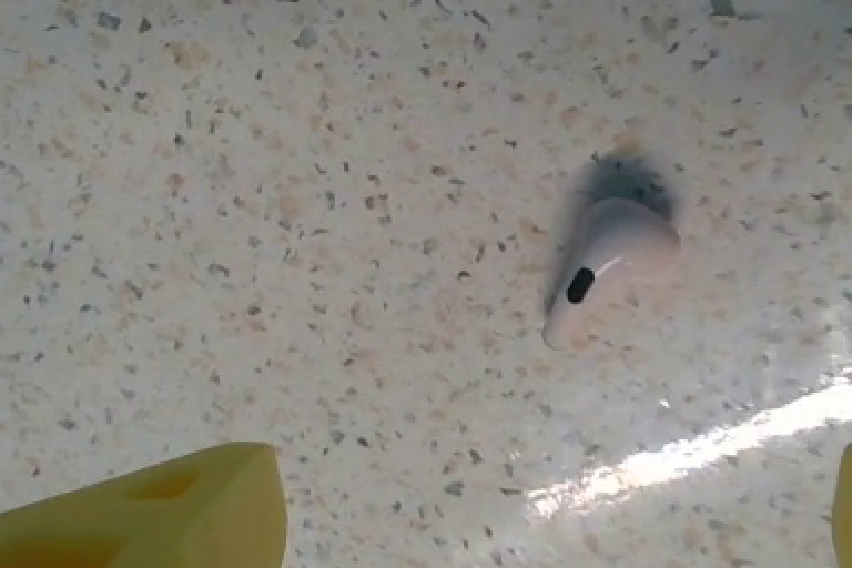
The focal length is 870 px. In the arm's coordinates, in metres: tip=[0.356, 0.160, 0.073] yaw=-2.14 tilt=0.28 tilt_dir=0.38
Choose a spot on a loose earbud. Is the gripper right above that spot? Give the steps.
Loose earbud: at (609, 251)
Going straight down, the gripper lands at: (628, 289)
Gap right in the image: about -0.003 m
Gap up in the image: about 0.006 m
Image right, in the arm's axes = (cos(yaw), sin(yaw)) = (cos(-2.14), sin(-2.14)) = (-0.539, -0.842)
Image up, in the arm's axes = (-sin(yaw), cos(yaw)) = (0.842, -0.539)
Move = gap right * image right + gap up * image up = -0.003 * (-0.539, -0.842) + 0.006 * (0.842, -0.539) = (0.007, -0.001) m
Target = tip + move = (0.356, 0.160) + (0.007, -0.001) = (0.363, 0.159) m
Length of the move = sqrt(0.007^2 + (-0.001)^2) = 0.007 m
Lined up (within 0.02 m)? 0.007 < 0.02, so yes
